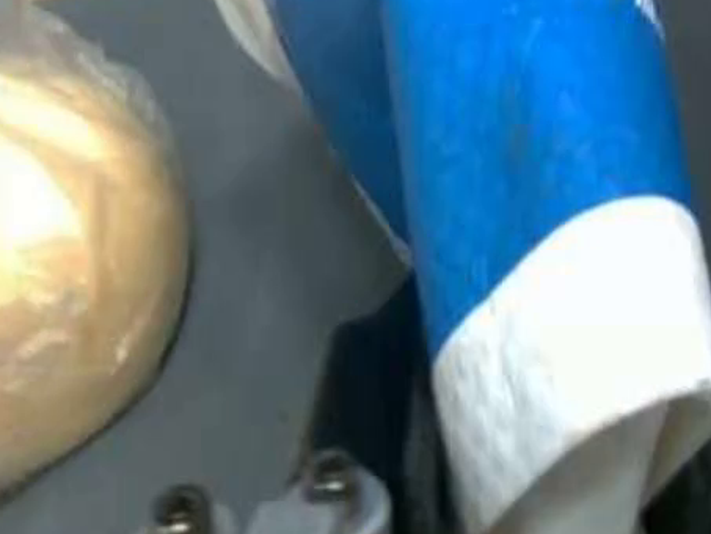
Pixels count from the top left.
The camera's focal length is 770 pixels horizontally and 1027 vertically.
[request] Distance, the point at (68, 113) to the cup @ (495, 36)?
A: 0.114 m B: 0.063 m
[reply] A
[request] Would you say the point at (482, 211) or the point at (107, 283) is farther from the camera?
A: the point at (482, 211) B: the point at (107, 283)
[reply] B
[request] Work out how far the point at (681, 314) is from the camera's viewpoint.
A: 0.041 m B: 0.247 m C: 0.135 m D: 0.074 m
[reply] D
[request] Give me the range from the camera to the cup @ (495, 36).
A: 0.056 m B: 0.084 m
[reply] B
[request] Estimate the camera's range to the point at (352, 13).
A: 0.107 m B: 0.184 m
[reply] A
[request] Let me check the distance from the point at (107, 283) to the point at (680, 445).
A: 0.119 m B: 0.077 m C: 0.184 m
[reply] A
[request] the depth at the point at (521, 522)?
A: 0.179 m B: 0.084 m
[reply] B
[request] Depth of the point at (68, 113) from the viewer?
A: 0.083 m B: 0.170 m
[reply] B
